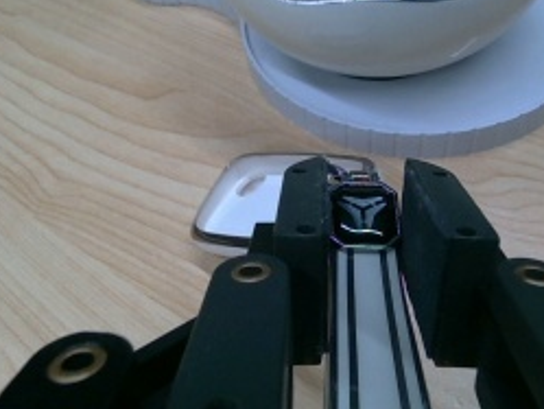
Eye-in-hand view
is the spot at (90, 62) more distant from the lens than the dark emblem plate at (363, 219)
Answer yes or no.
Answer: yes
Q: distance between the spot at (90, 285) and the dark emblem plate at (363, 219), in m?
Answer: 0.121 m
need distance the spot at (337, 123) to the spot at (90, 62)
Answer in m.
Answer: 0.145 m
Length of the straight line joining the spot at (119, 289) and the spot at (243, 97), in m?
Answer: 0.101 m
Find the distance between the spot at (243, 97) and the camera. Answer in m.
Answer: 0.224 m
If you measured straight from the spot at (309, 202) to the spot at (57, 270) with a ruler, what would you get, in m?
Answer: 0.139 m
How much distance separates the camera from the spot at (309, 202), in m?
Answer: 0.089 m
